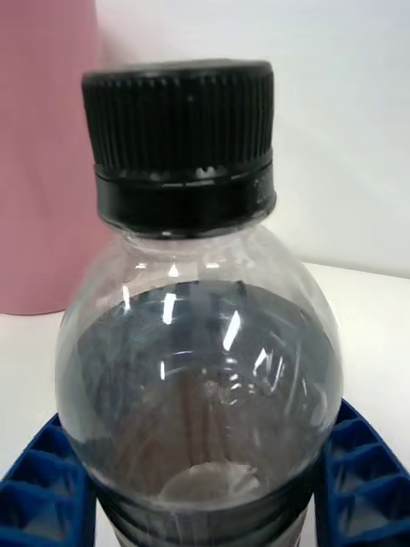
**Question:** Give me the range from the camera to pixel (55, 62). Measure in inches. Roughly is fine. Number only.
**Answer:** 8

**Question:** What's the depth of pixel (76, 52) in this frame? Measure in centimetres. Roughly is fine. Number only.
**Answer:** 21

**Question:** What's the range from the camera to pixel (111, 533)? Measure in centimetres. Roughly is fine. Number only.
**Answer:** 15

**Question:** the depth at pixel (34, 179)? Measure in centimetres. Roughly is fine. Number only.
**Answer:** 22

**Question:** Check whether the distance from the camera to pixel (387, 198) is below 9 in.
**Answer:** no

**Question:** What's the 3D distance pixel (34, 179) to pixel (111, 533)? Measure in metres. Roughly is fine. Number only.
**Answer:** 0.21

